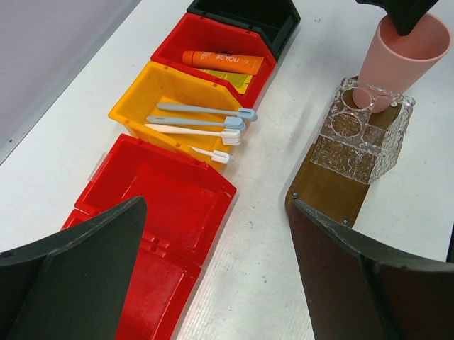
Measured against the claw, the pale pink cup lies right.
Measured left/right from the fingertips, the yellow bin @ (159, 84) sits 114 millimeters to the left.
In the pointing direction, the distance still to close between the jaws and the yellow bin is 342 millimeters.
